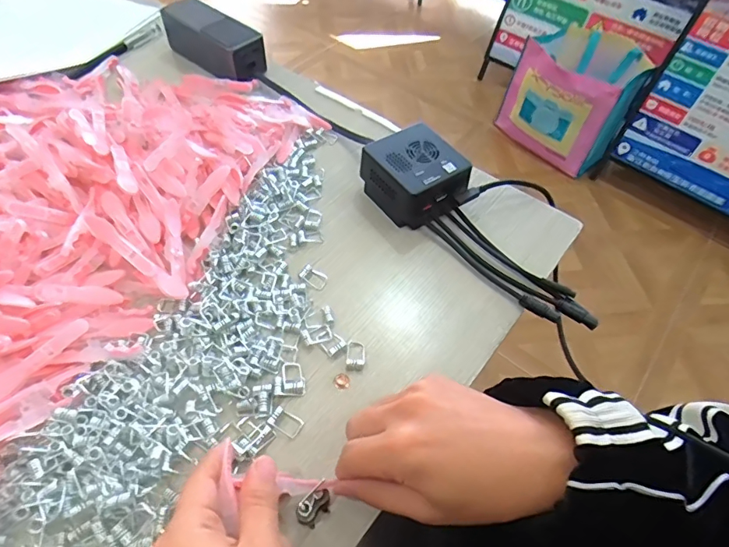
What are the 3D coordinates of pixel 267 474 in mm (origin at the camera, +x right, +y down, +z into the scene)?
(-56, 117, 273)

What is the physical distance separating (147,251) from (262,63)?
0.984 ft

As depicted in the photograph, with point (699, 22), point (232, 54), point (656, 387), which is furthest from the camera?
point (699, 22)

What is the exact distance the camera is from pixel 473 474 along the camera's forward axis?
23.9 cm

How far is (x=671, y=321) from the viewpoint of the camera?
1.253 m

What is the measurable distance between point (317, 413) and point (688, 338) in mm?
1259

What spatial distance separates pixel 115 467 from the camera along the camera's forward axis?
29.5cm

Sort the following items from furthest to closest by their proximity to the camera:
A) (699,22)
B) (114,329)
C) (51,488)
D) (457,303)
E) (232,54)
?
1. (699,22)
2. (232,54)
3. (457,303)
4. (114,329)
5. (51,488)

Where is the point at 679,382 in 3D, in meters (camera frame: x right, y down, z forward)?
(0.781, 0.271, 1.166)

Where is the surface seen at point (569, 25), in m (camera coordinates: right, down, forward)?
(0.680, -0.822, 1.558)

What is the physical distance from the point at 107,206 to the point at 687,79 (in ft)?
4.905

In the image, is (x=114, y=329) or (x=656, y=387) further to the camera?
(x=656, y=387)

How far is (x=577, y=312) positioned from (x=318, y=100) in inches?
14.30

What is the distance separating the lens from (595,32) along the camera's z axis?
1478 mm

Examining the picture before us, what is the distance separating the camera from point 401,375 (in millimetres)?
355

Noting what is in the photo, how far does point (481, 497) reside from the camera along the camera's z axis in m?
0.240

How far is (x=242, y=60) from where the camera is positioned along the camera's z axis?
0.542 m

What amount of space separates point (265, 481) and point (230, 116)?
371mm

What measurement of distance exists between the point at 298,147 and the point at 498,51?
149.9 centimetres

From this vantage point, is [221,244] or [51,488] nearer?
[51,488]

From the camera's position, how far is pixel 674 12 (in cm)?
140.8

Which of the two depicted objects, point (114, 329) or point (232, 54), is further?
point (232, 54)

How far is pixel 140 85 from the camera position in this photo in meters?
0.532
